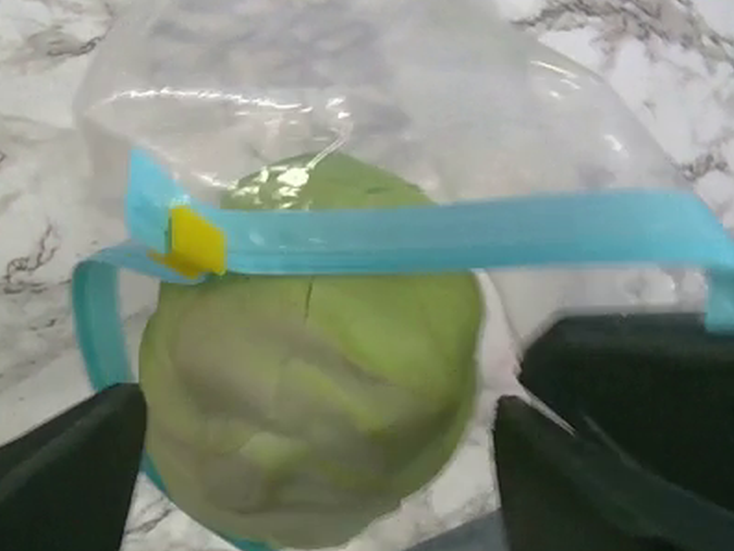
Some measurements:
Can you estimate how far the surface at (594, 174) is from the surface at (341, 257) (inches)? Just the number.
17
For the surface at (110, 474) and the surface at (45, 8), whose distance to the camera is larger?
surface at (45, 8)
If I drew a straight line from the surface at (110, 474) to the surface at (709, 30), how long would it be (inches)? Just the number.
24
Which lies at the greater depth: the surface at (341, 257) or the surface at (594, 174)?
surface at (594, 174)
